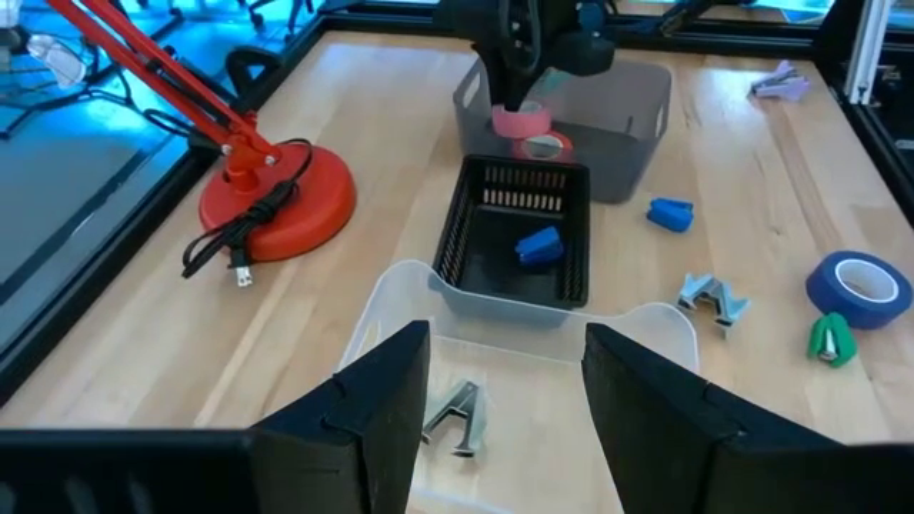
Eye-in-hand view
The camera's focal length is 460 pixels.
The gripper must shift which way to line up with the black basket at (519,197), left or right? Hmm, right.
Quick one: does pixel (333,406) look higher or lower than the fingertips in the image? Pixel (333,406) is lower in the image.
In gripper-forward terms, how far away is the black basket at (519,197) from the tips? Around 34.1 cm to go.
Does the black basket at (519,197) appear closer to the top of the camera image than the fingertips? Yes.
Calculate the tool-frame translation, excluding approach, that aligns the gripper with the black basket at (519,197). Move 4.4 cm right and 3.9 cm down.
